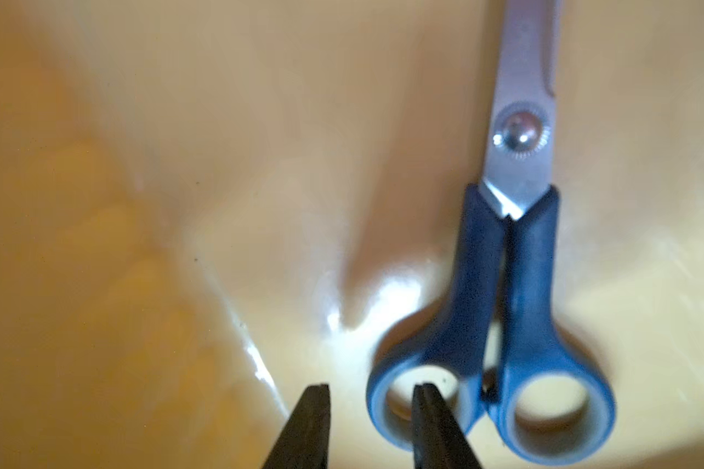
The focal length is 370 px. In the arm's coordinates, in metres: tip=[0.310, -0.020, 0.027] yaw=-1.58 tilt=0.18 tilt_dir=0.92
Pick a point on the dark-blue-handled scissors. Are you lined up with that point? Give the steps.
Dark-blue-handled scissors: pixel (509, 223)
Where the gripper would land: (375, 362)
Offset right in the image ~ 0.033 m
Offset up in the image ~ 0.044 m
Image right, in the arm's axes = (cos(yaw), sin(yaw)) = (cos(-1.58), sin(-1.58)) = (-0.009, -1.000)
Image up, in the arm's axes = (-sin(yaw), cos(yaw)) = (1.000, -0.009)
Move = offset right * image right + offset up * image up = 0.033 * (-0.009, -1.000) + 0.044 * (1.000, -0.009) = (0.044, -0.033) m
Goal = tip + move = (0.310, -0.020) + (0.044, -0.033) = (0.354, -0.053) m
Length of the move = sqrt(0.044**2 + (-0.033)**2) = 0.055 m
Lined up (within 0.02 m)? 0.055 >= 0.02, so no
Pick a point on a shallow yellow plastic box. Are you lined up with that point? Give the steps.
Shallow yellow plastic box: pixel (169, 76)
Where the gripper would land: (375, 362)
Offset right in the image ~ -0.053 m
Offset up in the image ~ 0.076 m
Image right, in the arm's axes = (cos(yaw), sin(yaw)) = (cos(-1.58), sin(-1.58)) = (-0.009, -1.000)
Image up, in the arm's axes = (-sin(yaw), cos(yaw)) = (1.000, -0.009)
Move = offset right * image right + offset up * image up = -0.053 * (-0.009, -1.000) + 0.076 * (1.000, -0.009) = (0.076, 0.052) m
Goal = tip + move = (0.310, -0.020) + (0.076, 0.052) = (0.386, 0.032) m
Length of the move = sqrt(0.076**2 + 0.052**2) = 0.092 m
Lined up (within 0.02 m)? 0.092 >= 0.02, so no
